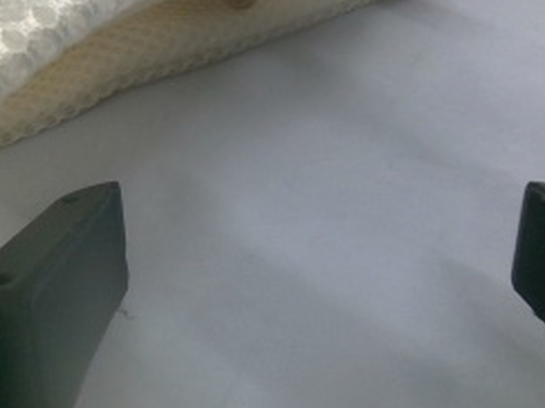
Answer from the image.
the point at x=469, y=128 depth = 14.5 centimeters
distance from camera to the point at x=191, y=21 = 15.7 centimeters
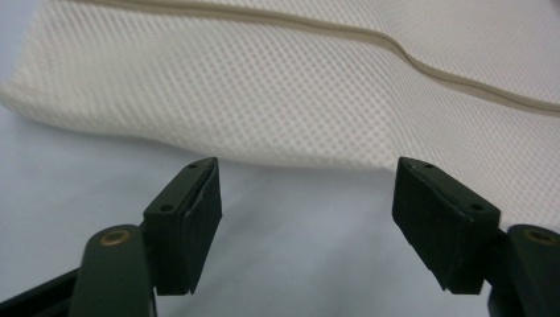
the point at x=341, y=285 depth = 14.4 centimeters
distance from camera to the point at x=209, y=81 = 13.7 centimeters
